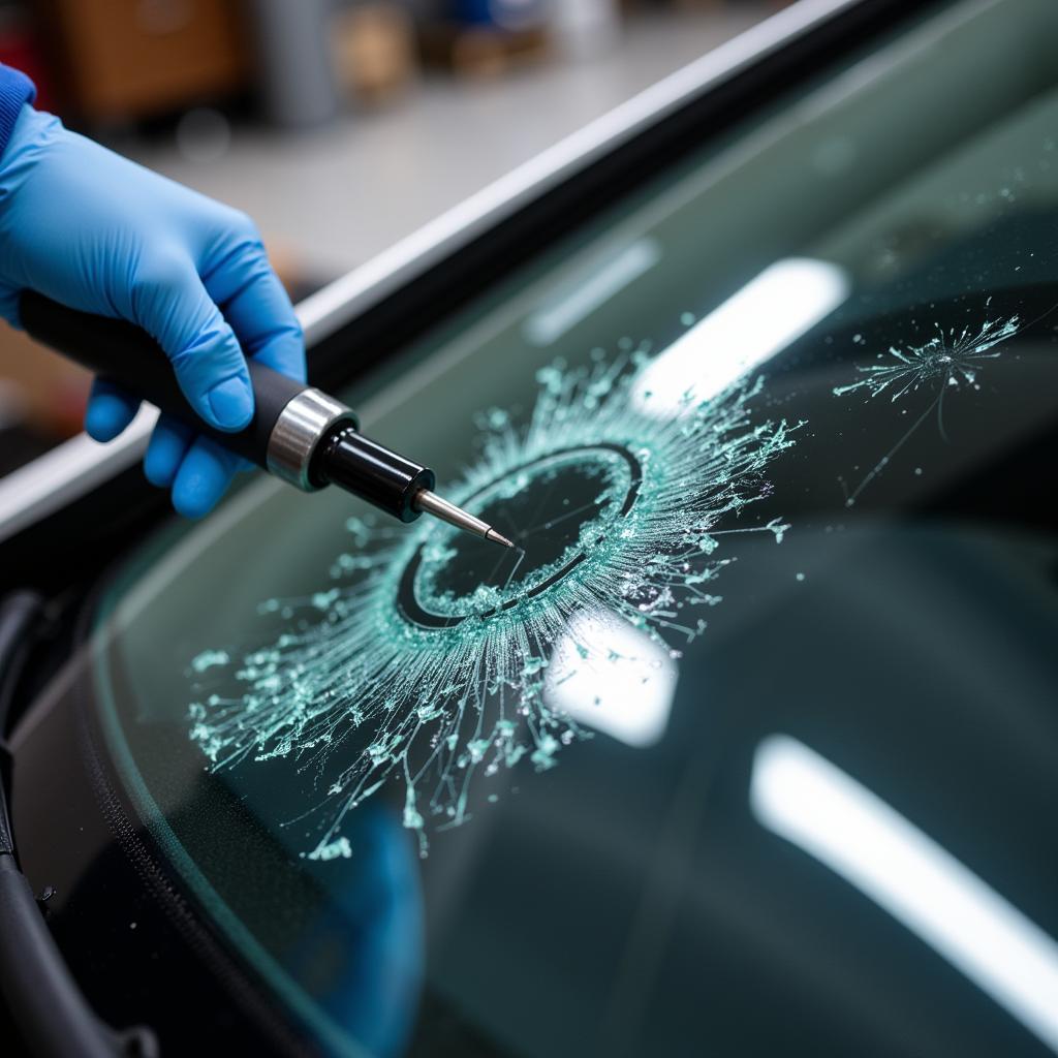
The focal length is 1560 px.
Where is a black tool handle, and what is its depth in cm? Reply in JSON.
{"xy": [152, 370], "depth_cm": 51.9}
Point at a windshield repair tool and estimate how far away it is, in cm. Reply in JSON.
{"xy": [277, 417], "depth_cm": 48.2}
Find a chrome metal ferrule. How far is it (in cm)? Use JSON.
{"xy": [303, 435], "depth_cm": 47.1}
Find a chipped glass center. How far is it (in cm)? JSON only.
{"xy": [537, 529], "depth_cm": 45.1}
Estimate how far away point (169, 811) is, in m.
0.419
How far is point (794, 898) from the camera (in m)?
0.360
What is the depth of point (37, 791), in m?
0.447
